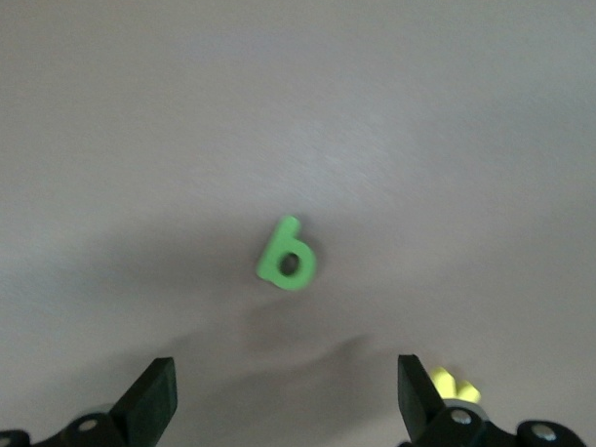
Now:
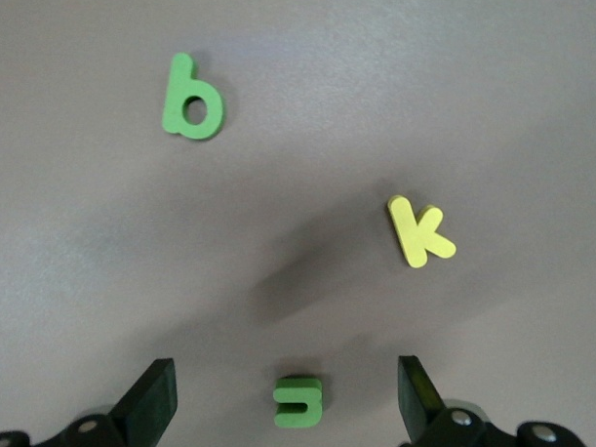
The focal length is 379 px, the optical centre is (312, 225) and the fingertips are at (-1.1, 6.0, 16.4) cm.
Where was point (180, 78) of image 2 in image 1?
[283, 235]
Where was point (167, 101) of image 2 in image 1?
[265, 251]
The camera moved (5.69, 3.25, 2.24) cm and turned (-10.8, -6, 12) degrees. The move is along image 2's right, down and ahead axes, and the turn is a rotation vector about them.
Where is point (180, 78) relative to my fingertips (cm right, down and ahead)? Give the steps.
In image 1: (283, 235)
Lens distortion: small
With the camera's turn undone = (283, 235) rotated by (10.8, 6, -12) degrees = (318, 165)
Parallax in x = 318 - 180 = 138 px
Pixels from centre = 318 - 312 = 6 px
Depth = (focal length * move right - pixels from centre * move ahead) / parallax = (379 * 5.69 - 6 * 2.24) / 138 = (2156.51 - 13.44) / 138 = 2143.07 / 138 = 15.5 cm
Right of the camera = (x - centre x) * depth / focal length = (180 - 312) * 15.5 / 379 = -5.4 cm
Down from the camera = (y - centre y) * depth / focal length = (78 - 225) * 15.5 / 379 = -6.0 cm
Offset = (right, down, depth) - fingertips = (-5.4, -6.0, 15.5) - (-1.1, 6.0, 16.4) = (-4.3, -12.0, -0.9) cm
Between the fingers? no
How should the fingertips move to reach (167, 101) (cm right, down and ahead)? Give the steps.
In image 1: (265, 251)
Lens distortion: small
With the camera's turn undone = (265, 251) rotated by (10.8, 6, -12) degrees = (304, 185)
Parallax in x = 304 - 167 = 137 px
Pixels from centre = 304 - 312 = -8 px
Depth = (focal length * move right - pixels from centre * move ahead) / parallax = (379 * 5.69 - (-8) * 2.24) / 137 = (2156.51 - (-17.92)) / 137 = 2174.43 / 137 = 15.9 cm
Right of the camera = (x - centre x) * depth / focal length = (167 - 312) * 15.9 / 379 = -6.1 cm
Down from the camera = (y - centre y) * depth / focal length = (101 - 225) * 15.9 / 379 = -5.2 cm
Offset = (right, down, depth) - fingertips = (-6.1, -5.2, 15.9) - (-1.1, 6.0, 16.4) = (-5.0, -11.2, -0.5) cm
Between the fingers? no
